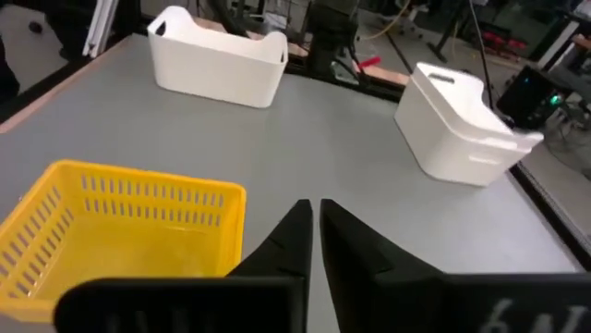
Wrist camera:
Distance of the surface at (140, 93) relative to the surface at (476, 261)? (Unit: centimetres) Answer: Approximately 48.2 cm.
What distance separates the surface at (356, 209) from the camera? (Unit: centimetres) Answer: Approximately 36.0 cm.
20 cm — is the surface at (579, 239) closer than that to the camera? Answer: No.
